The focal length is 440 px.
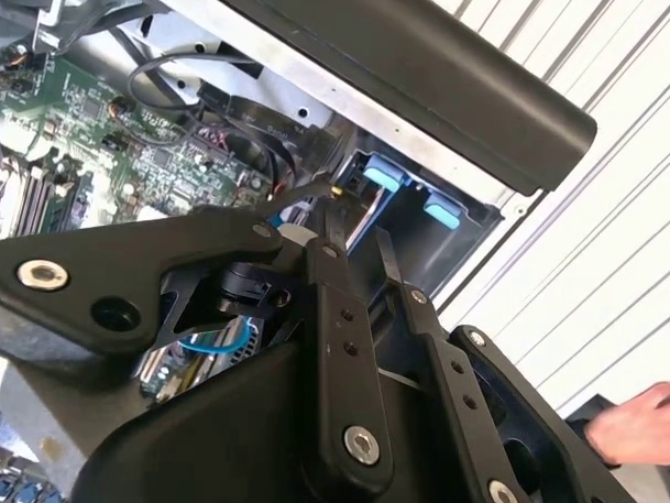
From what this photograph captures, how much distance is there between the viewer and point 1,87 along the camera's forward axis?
0.317 m

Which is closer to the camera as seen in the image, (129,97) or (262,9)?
(262,9)

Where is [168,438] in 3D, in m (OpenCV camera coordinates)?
(-0.024, 0.027, 0.061)

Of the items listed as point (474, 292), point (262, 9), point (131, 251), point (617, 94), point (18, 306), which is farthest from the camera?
point (474, 292)

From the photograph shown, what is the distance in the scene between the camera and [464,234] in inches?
8.30

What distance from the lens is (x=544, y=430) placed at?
94mm

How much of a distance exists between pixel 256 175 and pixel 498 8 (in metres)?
0.203

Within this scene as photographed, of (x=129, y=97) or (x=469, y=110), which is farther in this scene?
(x=129, y=97)

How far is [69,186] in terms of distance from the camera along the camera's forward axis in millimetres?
340

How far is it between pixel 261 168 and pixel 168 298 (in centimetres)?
25.2

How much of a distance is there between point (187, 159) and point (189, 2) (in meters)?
0.193

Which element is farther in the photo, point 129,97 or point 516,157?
point 129,97

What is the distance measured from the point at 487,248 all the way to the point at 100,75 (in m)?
0.302

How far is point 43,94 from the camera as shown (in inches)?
12.55

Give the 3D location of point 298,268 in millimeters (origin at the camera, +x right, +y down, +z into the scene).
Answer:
(-10, 4, 118)

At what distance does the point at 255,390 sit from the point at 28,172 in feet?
1.173

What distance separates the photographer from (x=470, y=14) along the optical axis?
28.6 cm

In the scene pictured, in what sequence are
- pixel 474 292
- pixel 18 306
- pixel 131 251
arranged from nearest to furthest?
pixel 18 306, pixel 131 251, pixel 474 292

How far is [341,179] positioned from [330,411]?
0.443ft

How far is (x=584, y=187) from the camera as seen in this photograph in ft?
1.096

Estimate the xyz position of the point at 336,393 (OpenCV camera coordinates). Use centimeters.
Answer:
(0.0, 2.4, 7.4)

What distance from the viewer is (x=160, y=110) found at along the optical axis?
1.057 feet

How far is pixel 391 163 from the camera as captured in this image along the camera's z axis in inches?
7.39
